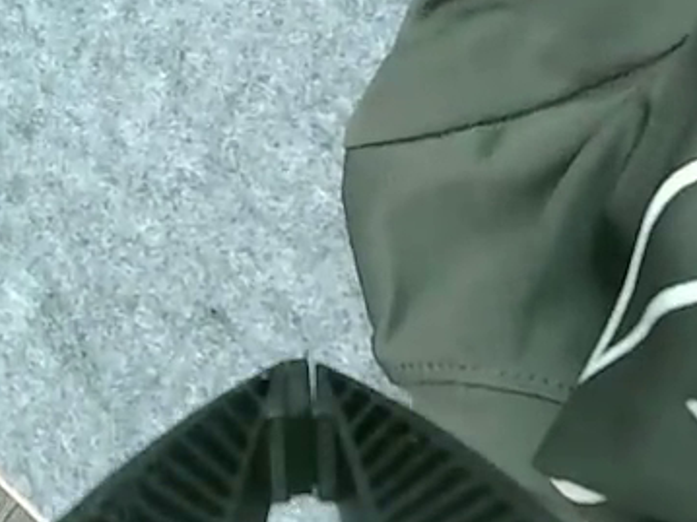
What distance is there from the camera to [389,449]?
0.11 meters

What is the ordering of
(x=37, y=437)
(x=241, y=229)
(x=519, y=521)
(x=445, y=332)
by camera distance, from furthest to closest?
(x=37, y=437) > (x=241, y=229) > (x=445, y=332) > (x=519, y=521)

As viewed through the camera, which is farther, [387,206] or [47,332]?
[47,332]

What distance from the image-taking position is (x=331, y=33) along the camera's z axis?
0.658 ft

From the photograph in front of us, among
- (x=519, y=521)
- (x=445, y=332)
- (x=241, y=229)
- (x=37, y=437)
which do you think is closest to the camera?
(x=519, y=521)

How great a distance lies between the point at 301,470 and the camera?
0.396 feet

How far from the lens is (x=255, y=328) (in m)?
0.21

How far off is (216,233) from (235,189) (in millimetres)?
12

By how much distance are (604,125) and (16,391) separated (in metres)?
0.16

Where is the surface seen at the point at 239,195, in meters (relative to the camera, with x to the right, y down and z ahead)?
(-0.026, -0.016, 0.212)

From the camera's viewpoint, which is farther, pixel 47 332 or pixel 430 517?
pixel 47 332

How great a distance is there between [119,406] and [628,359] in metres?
0.14

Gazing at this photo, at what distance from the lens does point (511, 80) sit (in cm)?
18.0

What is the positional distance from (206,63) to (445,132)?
0.208ft

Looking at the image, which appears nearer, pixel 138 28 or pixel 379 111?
pixel 379 111

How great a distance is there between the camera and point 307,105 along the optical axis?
20.4 cm

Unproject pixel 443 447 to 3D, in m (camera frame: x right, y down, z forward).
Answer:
(0.012, 0.023, 0.109)

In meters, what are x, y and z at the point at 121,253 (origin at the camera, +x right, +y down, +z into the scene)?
(-0.057, -0.002, 0.222)

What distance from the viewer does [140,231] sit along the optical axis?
0.22 m

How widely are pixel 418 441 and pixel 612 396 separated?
34 mm

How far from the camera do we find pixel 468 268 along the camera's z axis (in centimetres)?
18.5

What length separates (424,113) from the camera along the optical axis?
0.19 m

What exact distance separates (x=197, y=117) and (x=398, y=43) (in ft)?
0.18
